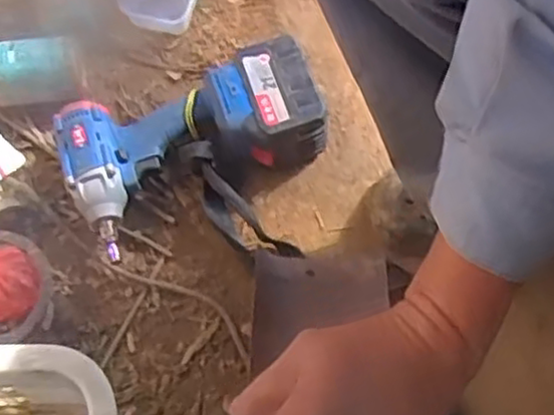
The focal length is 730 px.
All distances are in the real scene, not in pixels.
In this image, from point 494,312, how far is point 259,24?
545mm

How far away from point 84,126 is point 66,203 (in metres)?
0.087

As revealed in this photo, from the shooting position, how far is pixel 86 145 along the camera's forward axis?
725 mm

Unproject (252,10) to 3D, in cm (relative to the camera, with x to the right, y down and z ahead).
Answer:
(-2.9, -22.9, 85.5)

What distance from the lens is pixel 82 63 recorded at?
2.685ft

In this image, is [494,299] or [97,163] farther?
[97,163]

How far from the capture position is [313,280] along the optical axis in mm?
697

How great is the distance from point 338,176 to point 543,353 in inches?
10.51

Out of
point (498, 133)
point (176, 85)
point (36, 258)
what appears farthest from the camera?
point (176, 85)

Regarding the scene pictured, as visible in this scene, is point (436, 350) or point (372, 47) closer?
point (436, 350)

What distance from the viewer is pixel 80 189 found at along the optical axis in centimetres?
70.9

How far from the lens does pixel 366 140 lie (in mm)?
777

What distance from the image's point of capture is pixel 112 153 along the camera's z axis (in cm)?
72.8

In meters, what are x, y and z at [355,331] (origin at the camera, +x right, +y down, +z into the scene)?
(0.044, 0.069, 0.403)

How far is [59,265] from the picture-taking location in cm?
74.9

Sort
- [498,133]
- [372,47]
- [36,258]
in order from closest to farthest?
[498,133], [372,47], [36,258]

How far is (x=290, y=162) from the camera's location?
2.441 ft

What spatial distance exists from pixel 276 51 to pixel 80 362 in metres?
0.421

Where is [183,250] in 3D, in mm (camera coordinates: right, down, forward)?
(-96, 44, 740)

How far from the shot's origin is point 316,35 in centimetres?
84.1

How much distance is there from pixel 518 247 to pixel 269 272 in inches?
13.82

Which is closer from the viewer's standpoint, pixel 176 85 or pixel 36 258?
pixel 36 258

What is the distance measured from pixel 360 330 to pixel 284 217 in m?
0.351
